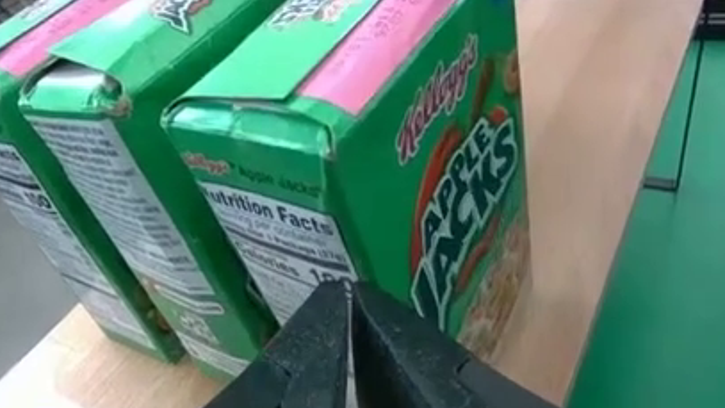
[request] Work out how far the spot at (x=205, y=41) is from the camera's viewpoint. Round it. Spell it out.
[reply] thirteen centimetres
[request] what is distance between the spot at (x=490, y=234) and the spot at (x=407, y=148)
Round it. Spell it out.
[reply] six centimetres
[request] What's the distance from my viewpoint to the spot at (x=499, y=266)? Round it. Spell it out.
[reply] seventeen centimetres
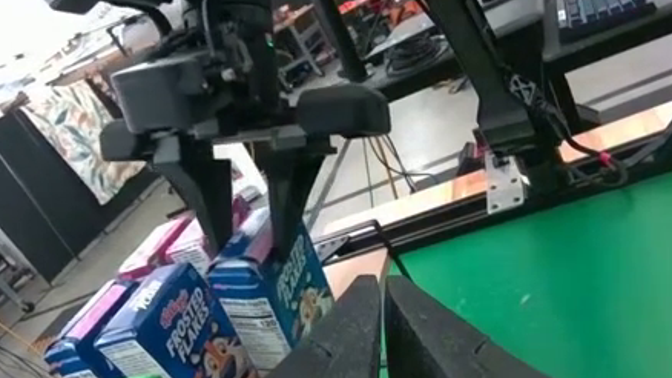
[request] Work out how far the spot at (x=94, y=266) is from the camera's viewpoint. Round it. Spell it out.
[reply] four hundred sixty-five centimetres
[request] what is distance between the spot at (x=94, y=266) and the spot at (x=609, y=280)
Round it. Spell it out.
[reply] four hundred ninety-three centimetres
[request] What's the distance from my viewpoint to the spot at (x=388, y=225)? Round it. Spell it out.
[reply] eighty centimetres
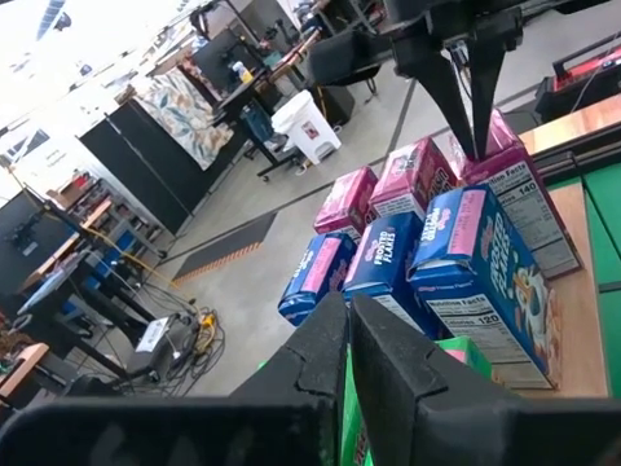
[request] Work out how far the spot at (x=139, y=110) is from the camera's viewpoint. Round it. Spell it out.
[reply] five hundred twenty-three centimetres
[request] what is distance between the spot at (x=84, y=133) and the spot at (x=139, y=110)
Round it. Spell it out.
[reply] seventy-five centimetres
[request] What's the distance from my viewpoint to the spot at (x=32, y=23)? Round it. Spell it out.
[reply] four hundred forty-three centimetres
